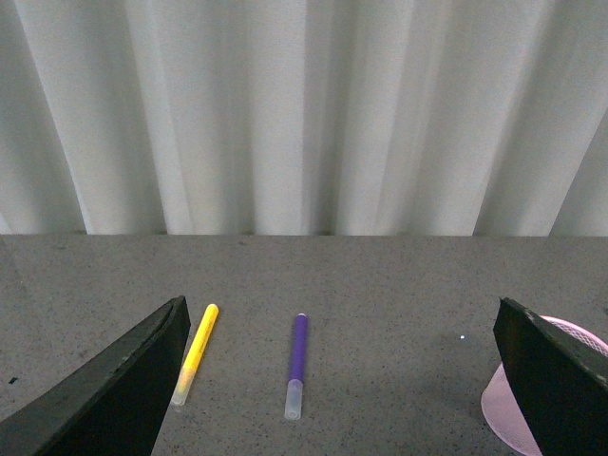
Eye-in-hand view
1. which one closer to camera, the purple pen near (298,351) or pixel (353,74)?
The purple pen near (298,351)
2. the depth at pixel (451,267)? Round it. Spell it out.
Fifty-eight centimetres
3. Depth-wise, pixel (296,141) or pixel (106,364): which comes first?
Pixel (106,364)
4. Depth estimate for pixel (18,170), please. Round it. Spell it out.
Fifty-seven centimetres
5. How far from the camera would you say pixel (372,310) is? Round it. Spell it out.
Forty-nine centimetres
